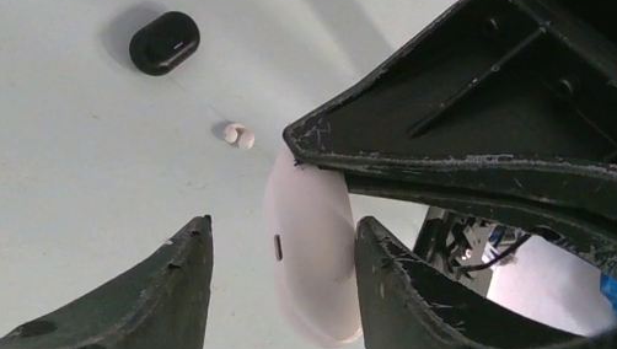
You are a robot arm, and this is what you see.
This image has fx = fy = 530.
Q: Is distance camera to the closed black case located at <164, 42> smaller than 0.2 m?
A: no
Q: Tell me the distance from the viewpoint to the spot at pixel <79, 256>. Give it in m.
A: 0.366 m
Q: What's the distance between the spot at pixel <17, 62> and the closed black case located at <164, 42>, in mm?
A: 107 mm
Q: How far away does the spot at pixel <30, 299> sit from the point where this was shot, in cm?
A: 34.1 cm
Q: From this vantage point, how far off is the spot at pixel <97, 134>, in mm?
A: 388 mm
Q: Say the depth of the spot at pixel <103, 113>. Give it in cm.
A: 39.4 cm
